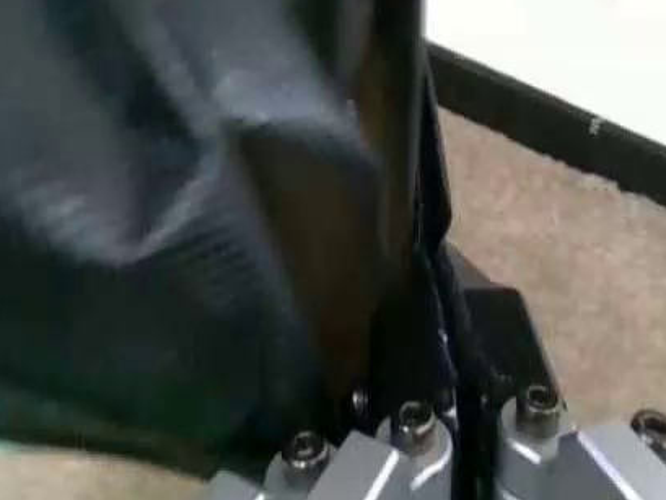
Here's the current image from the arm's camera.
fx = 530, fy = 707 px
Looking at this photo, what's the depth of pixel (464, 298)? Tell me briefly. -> Approximately 11.6 cm.
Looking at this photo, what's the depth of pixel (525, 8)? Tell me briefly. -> Approximately 43.8 cm.
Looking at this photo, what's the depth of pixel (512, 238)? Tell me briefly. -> Approximately 47.8 cm.
